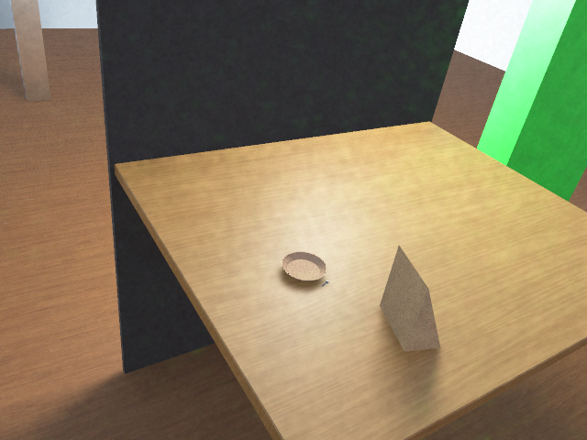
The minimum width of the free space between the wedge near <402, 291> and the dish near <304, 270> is 11.4 cm.
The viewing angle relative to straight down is 57 deg.
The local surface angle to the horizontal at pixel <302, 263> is 2 deg.
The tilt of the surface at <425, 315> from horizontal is 90 deg.
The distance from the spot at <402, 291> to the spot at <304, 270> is 20.7 cm.
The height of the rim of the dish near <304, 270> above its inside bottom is 1.1 cm.
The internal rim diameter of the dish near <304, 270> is 8.4 cm.
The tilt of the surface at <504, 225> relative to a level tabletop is 0 deg.
